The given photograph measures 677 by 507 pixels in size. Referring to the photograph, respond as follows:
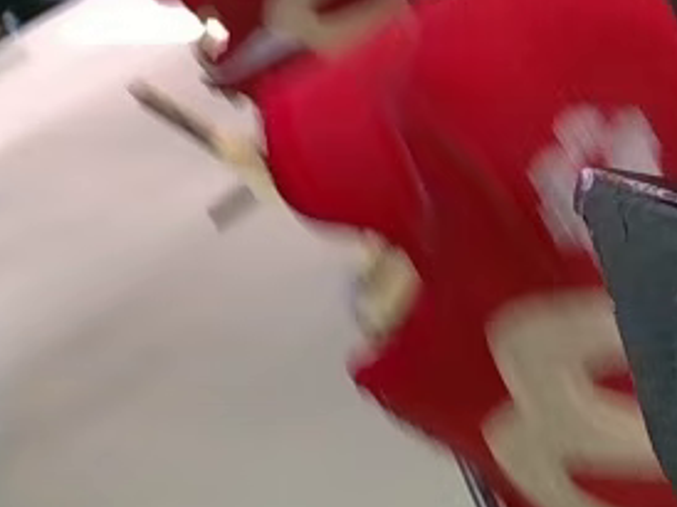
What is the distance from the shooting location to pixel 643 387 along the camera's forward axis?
97 millimetres

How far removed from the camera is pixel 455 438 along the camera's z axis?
19.1 cm

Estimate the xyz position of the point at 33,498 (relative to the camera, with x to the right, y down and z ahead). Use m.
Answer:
(-0.123, 0.099, 0.386)

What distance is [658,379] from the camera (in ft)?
0.306

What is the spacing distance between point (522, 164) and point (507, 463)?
0.066 metres

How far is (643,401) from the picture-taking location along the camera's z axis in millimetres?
97

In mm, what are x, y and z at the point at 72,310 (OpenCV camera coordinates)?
(-128, 28, 457)

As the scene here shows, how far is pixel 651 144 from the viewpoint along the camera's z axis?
14.7cm

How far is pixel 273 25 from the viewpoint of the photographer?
253mm

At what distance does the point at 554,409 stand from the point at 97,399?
0.274 m

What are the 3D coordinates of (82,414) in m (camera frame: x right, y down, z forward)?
(-0.109, 0.068, 0.407)

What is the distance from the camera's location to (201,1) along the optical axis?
0.252m

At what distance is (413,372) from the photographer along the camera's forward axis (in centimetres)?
18.2

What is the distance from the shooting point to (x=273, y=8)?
251 mm
